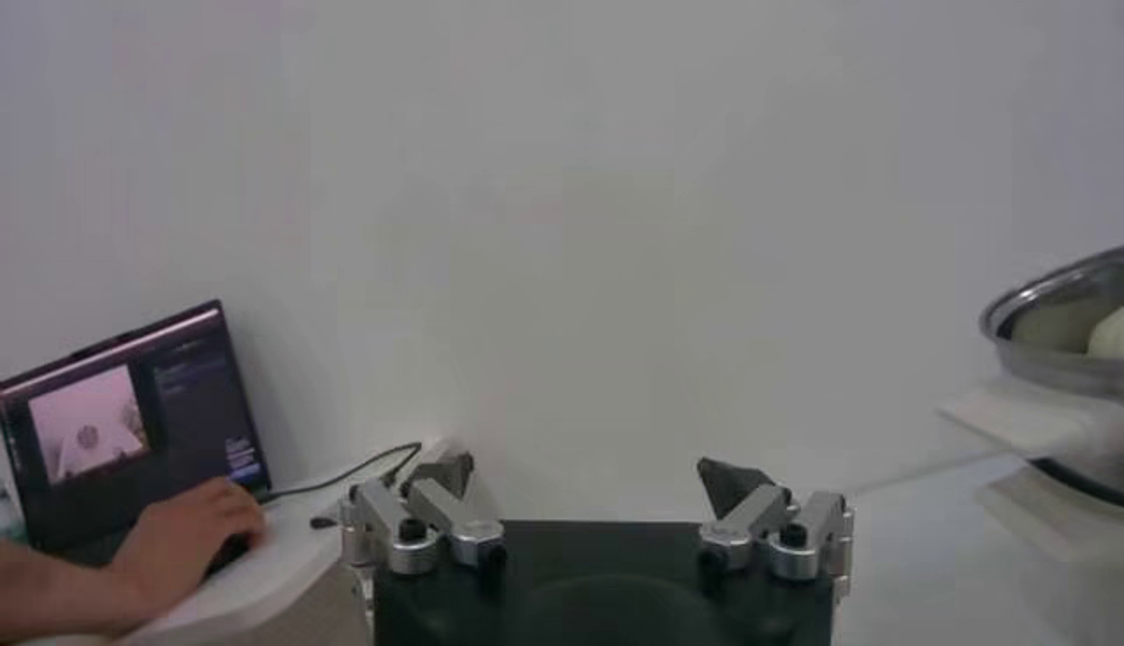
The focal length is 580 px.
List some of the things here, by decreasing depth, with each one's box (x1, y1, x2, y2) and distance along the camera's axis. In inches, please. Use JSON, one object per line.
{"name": "black laptop", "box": [0, 300, 270, 565], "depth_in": 29.0}
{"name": "silver metal pan", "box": [980, 248, 1124, 506], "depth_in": 15.2}

